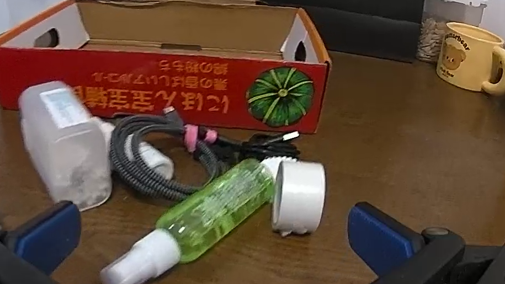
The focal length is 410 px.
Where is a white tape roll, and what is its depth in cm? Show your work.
Location: (298, 196)
Endpoints: (295, 234), (303, 161)
Size in pixels = √((303 − 295)² + (234 − 161)²) = 73 px
Actual size ≈ 4.7 cm
Depth = focal length × actual size / size in pixels = 410 × 4.7 / 73 = 26.4 cm
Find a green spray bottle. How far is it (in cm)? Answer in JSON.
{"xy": [212, 215], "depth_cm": 23.8}
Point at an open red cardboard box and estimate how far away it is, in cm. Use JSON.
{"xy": [160, 91], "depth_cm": 37.4}
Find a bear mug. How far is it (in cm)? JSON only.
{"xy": [472, 63], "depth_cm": 50.0}
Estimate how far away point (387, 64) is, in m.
0.585
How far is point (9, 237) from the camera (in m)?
0.089
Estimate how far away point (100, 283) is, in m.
0.216
